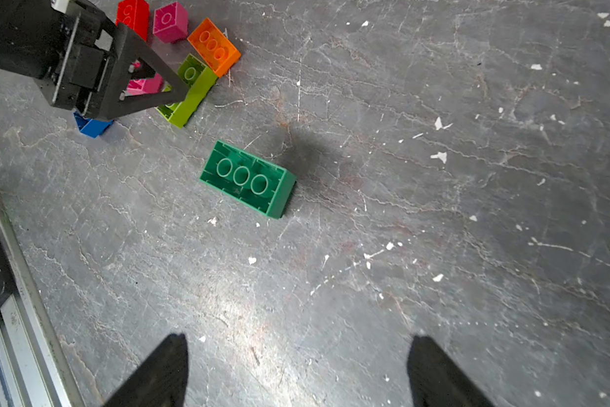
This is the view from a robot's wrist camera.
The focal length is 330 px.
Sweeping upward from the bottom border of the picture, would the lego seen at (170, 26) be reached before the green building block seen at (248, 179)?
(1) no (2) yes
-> (1) no
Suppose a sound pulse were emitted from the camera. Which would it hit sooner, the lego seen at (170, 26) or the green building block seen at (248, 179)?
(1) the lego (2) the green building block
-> (2) the green building block
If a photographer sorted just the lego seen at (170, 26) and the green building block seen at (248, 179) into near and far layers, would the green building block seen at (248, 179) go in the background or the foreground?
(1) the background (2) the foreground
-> (2) the foreground
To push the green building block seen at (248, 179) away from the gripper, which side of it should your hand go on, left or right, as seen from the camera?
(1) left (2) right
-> (2) right
